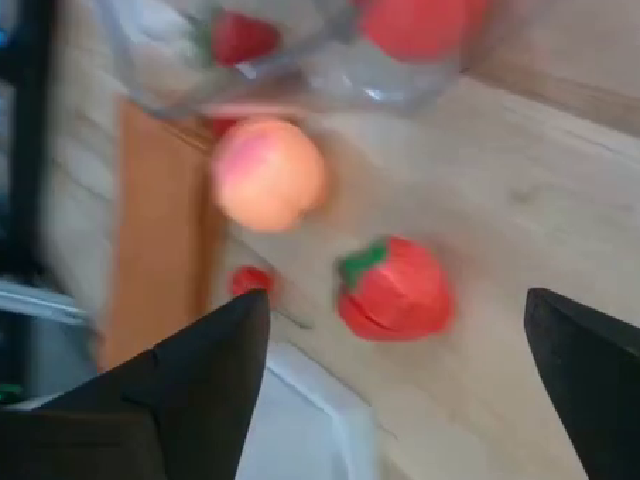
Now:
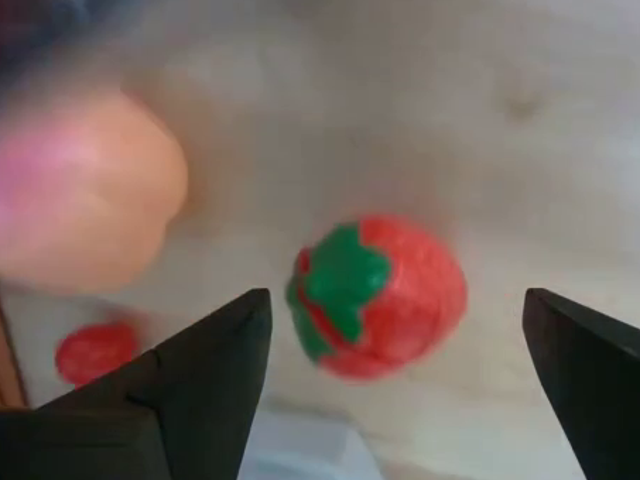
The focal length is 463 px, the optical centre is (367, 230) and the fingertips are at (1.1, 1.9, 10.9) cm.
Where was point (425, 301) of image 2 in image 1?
[412, 291]
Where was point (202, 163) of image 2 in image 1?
[338, 188]
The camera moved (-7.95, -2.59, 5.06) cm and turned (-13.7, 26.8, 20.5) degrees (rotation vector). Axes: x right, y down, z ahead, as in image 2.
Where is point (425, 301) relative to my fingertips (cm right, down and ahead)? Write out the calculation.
Match in image 1: (412, 291)
Lens distortion: small
Without the rotation = (412, 291) rotated by (13.7, -26.8, -20.5) degrees = (190, 201)
Shift in x = 190 - 425 = -235 px
Pixels from centre = 190 - 367 = -177 px
Depth = (focal length * move right - pixels from centre * move ahead) / shift = (463 * (-7.95) - (-177) * 5.06) / (-235) = (-3680.85 - (-895.62)) / (-235) = -2785.23 / (-235) = 11.9 cm
Right of the camera = (x - centre x) * depth / focal length = (425 - 367) * 11.9 / 463 = 1.5 cm
Down from the camera = (y - centre y) * depth / focal length = (301 - 230) * 11.9 / 463 = 1.8 cm
Offset = (right, down, depth) - fingertips = (1.5, 1.8, 11.9) - (1.1, 1.9, 10.9) = (0.4, -0.1, 1.0) cm
Between the fingers? maybe
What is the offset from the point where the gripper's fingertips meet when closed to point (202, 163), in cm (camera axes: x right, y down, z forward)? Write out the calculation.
Match in image 1: (338, 188)
Lens distortion: small
Without the rotation = (338, 188) rotated by (13.7, -26.8, -20.5) degrees = (51, 116)
Shift in x = 51 - 202 = -151 px
Pixels from centre = 51 - 367 = -316 px
Depth = (focal length * move right - pixels from centre * move ahead) / shift = (463 * (-7.95) - (-316) * 5.06) / (-151) = (-3680.85 - (-1598.96)) / (-151) = -2081.89 / (-151) = 13.8 cm
Right of the camera = (x - centre x) * depth / focal length = (202 - 367) * 13.8 / 463 = -4.9 cm
Down from the camera = (y - centre y) * depth / focal length = (163 - 230) * 13.8 / 463 = -2.0 cm
Offset = (right, down, depth) - fingertips = (-4.9, -2.0, 13.8) - (1.1, 1.9, 10.9) = (-6.0, -3.9, 2.9) cm
Between the fingers? no
